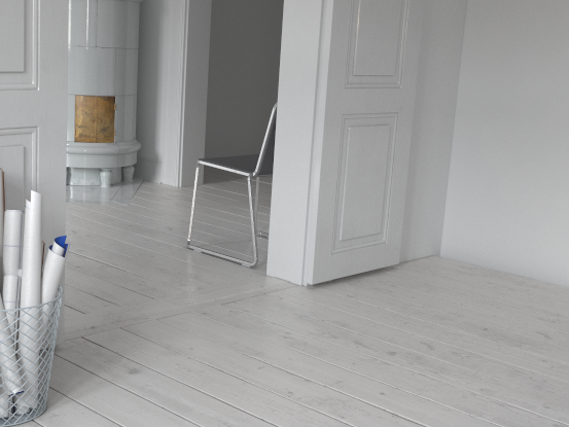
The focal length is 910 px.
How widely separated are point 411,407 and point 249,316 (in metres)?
0.97

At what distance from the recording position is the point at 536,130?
177 inches

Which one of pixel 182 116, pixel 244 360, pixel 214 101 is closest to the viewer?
pixel 244 360

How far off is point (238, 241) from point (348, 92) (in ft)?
4.10

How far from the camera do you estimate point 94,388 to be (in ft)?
9.12

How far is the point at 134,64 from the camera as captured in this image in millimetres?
6247

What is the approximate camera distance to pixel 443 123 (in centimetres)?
473

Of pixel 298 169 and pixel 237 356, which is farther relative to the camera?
pixel 298 169

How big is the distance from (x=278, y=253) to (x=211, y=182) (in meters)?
2.62

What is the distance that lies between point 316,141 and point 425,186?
0.95 m

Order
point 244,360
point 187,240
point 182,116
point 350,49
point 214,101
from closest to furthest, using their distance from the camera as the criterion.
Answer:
point 244,360, point 350,49, point 187,240, point 182,116, point 214,101

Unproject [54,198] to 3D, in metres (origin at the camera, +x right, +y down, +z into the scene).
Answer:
(-0.75, -0.05, 2.95)

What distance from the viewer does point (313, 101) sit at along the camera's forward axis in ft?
13.0

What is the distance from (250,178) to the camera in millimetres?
4334

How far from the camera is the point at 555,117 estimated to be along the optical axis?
4436 mm

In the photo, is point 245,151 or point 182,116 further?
point 245,151

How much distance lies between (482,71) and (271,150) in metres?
1.18

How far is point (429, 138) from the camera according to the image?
183 inches

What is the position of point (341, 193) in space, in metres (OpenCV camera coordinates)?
(0.25, -0.09, 4.10)

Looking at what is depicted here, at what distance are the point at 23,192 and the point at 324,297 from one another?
5.08ft

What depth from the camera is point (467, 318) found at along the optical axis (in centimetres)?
379

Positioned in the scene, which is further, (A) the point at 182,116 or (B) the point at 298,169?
(A) the point at 182,116

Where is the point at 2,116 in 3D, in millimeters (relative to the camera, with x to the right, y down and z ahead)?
(-849, -292, 2716)
